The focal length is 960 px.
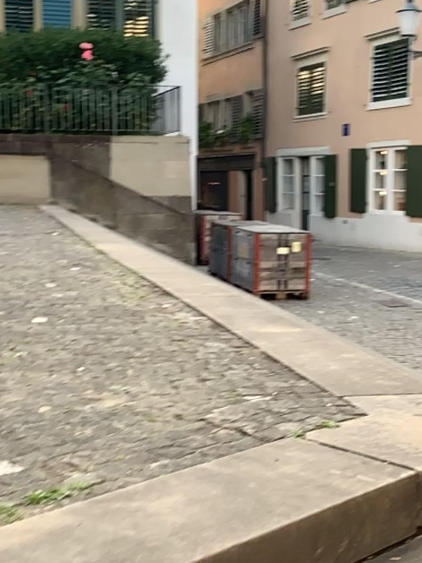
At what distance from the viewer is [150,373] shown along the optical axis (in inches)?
117

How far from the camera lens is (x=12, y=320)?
3791mm

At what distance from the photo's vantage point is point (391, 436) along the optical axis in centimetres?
236

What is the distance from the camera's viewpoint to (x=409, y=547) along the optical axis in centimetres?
209

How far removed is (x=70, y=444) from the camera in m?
2.30

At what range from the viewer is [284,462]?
2132 mm

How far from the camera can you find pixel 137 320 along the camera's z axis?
12.7 feet

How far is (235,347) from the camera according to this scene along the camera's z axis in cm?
340
